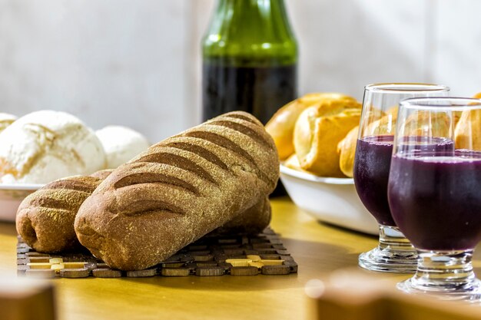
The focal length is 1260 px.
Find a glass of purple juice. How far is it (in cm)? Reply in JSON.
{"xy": [379, 170], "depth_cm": 92.2}
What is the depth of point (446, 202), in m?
0.819
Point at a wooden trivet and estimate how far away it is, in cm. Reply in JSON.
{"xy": [178, 265], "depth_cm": 93.3}
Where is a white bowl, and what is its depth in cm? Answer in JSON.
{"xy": [329, 199], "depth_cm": 105.7}
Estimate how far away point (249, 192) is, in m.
0.966
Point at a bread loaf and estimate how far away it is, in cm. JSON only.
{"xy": [179, 192], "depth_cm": 92.3}
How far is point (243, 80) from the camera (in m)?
1.289
